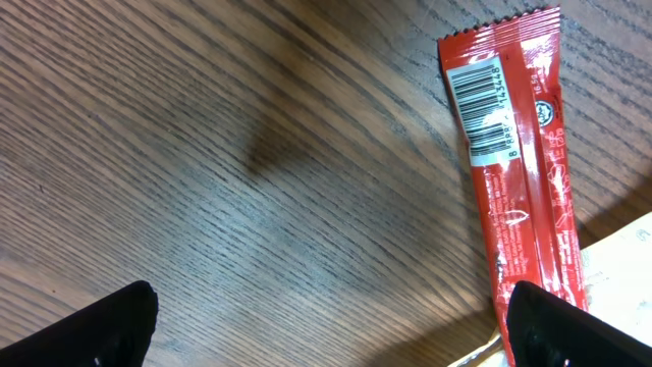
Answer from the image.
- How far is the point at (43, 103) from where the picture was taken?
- That's 4.9 inches.
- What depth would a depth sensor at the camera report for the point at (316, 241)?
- About 5.4 inches from the camera.
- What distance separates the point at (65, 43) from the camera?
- About 4.5 inches.
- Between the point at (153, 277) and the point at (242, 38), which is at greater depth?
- My answer is the point at (153, 277).
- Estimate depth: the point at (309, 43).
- It's 4.3 inches away.
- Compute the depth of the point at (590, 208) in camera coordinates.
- That's 4.8 inches.
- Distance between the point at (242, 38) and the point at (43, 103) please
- approx 3.3 inches
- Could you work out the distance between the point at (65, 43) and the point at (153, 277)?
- Best guess: 3.9 inches.
